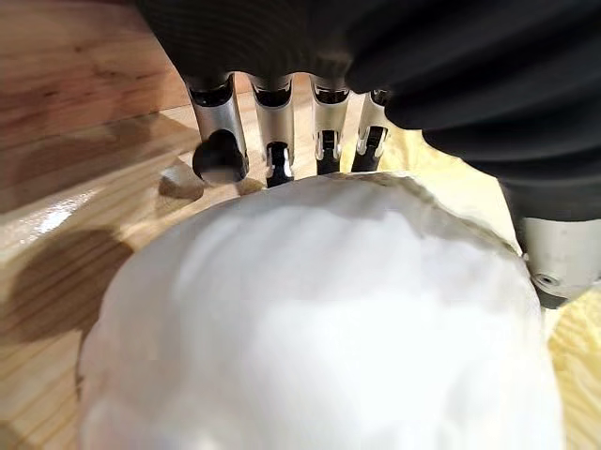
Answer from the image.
Q: Quick one: the point at (197, 300) or the point at (19, 372), which is farther out from the camera?
A. the point at (19, 372)
B. the point at (197, 300)
A: A.
Q: Find the distance between the point at (405, 382) and the camera.
A. 177mm
B. 106mm
C. 63mm
A: C.
Q: At what distance from the camera does the point at (540, 315) appear?
A. 93mm
B. 189mm
C. 22mm
D. 45mm
A: A.
Q: Checking: how far is the point at (436, 215) from my camera right now?
A. 94mm
B. 499mm
C. 164mm
D. 286mm
A: A.
Q: Could you work out the distance between the point at (540, 315) and the point at (436, 215)?
A. 47mm
B. 94mm
A: A.
Q: Along the viewing direction, how far away is the point at (123, 292)?
A. 80mm
B. 145mm
C. 25mm
D. 45mm
A: A.
Q: please estimate depth for the point at (240, 226)
A. 30mm
B. 50mm
C. 80mm
A: C.
